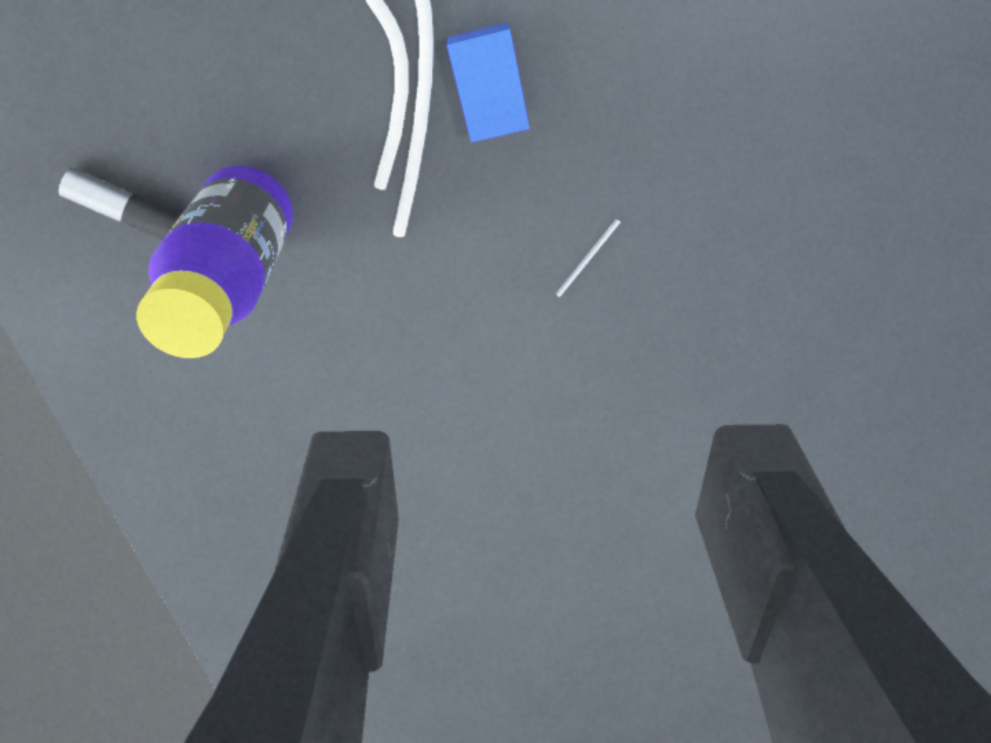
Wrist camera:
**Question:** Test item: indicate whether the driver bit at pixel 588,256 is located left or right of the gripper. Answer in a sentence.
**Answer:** Horizontally, the driver bit at pixel 588,256 is offset from the gripper to the right.

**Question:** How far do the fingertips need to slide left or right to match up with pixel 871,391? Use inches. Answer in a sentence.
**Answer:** The TCP must translate sideways to align with pixel 871,391, by 8.6 in to the right.

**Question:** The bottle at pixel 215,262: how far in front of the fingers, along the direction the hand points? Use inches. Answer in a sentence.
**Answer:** The bottle at pixel 215,262 lies ahead of the gripper tips, along the gripper axis, by 6.5 in.

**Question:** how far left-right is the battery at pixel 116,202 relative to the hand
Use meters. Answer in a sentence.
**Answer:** The left-right offset of the battery at pixel 116,202 with respect to the end effector is 0.174 m to the left.

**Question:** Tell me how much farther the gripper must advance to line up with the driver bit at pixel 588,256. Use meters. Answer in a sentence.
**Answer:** In the gripper's forward direction, the gap from the tips to the driver bit at pixel 588,256 measures 0.244 m.

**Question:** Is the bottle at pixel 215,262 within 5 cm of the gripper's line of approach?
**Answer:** No

